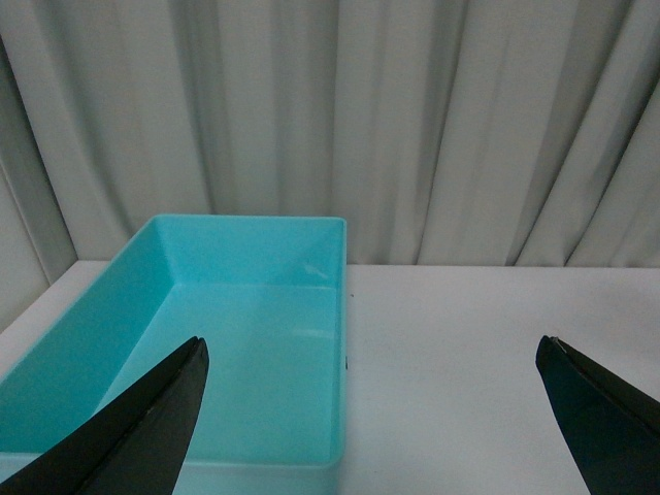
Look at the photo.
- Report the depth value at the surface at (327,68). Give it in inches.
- Approximately 18.4 in
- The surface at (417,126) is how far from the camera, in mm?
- Approximately 494 mm
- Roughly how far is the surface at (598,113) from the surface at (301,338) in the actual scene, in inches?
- Approximately 16.9 in
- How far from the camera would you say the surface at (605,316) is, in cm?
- Approximately 52.2 cm
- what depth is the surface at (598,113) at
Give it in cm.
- Approximately 47.3 cm
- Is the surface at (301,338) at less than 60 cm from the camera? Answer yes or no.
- Yes
